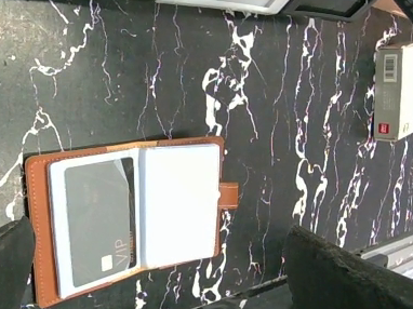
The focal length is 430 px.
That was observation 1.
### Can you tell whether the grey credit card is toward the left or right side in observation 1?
left

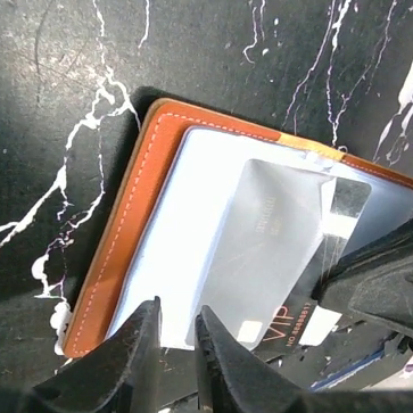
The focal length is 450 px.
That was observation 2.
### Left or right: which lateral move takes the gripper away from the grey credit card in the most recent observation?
left

